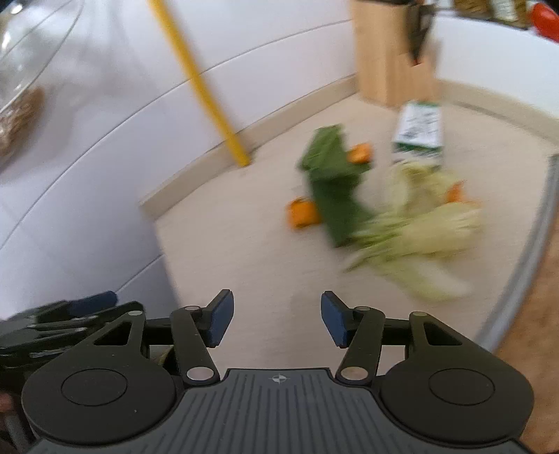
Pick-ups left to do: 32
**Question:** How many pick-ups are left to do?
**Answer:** 32 pick-ups

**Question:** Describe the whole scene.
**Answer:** A pale countertop holds a dark green leafy item, a pale green leafy item, some orange pieces and a small green-and-white box. A wooden block stands at the back near the wall, and a yellow pole leans down on the left. Black gripper fingers reach in from the bottom.

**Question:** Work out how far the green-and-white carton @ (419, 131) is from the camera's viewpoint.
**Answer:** It's 29.6 centimetres away.

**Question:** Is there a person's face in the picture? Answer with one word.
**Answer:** No

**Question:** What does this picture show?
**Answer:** A black gripper is held over a pale counter with green and orange items scattered on it.

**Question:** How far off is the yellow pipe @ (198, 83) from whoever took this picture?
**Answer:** Estimated at 35.0 centimetres.

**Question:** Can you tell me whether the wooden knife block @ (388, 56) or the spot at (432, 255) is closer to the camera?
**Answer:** The spot at (432, 255) is closest.

